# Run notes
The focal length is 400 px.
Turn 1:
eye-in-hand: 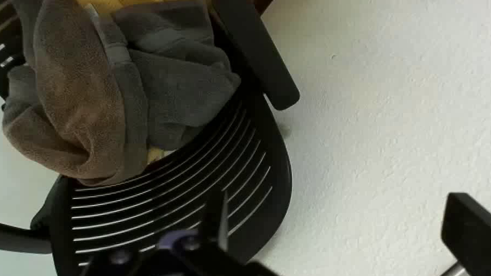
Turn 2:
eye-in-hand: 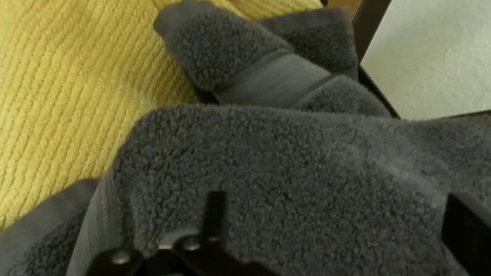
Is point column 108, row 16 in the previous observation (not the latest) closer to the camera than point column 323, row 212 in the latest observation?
No.

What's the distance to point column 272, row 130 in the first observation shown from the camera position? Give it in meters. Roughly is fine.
0.65

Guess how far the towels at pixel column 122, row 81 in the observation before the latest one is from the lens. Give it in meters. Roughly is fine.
0.68

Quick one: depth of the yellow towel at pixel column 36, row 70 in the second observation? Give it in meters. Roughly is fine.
0.25

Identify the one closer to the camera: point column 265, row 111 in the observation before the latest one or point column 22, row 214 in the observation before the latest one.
point column 265, row 111 in the observation before the latest one

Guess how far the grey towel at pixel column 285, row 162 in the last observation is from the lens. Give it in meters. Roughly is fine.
0.20

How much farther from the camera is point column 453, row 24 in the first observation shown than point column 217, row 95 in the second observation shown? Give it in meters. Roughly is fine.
0.38

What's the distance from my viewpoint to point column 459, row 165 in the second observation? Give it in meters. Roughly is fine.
0.21

